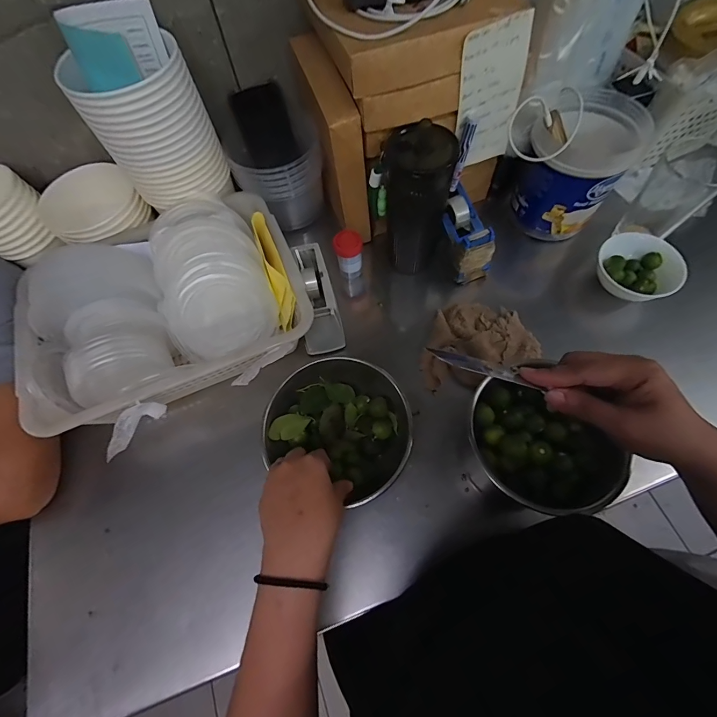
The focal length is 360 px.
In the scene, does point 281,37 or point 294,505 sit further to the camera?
point 281,37

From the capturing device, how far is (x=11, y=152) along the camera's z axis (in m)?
0.501

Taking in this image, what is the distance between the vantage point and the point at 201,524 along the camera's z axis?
0.465 metres

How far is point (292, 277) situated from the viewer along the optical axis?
1.496 ft

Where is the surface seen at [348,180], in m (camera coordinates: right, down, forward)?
(-0.014, -0.240, 0.481)

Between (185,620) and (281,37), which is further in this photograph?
(281,37)

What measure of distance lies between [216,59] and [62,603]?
28.35 inches

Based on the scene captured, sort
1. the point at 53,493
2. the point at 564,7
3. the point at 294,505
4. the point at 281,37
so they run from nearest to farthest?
the point at 294,505
the point at 564,7
the point at 53,493
the point at 281,37

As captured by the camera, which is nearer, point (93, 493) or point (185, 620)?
point (185, 620)

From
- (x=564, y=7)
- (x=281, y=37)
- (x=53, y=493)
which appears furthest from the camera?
(x=281, y=37)

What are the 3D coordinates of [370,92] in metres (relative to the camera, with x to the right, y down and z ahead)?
(0.013, -0.292, 0.391)

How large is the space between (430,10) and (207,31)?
0.298m

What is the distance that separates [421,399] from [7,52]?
2.163 feet

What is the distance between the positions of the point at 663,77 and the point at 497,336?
17.90 inches

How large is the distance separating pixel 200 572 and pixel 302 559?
0.797 ft

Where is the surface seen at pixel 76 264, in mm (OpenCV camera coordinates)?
(-337, -112, 426)

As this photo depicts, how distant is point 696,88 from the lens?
1.646 feet

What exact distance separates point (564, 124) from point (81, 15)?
0.615 metres

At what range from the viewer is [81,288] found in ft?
1.432

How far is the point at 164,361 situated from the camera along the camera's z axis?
46.7cm

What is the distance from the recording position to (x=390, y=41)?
365mm

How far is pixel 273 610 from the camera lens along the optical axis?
0.258 metres

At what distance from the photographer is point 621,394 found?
10.78 inches
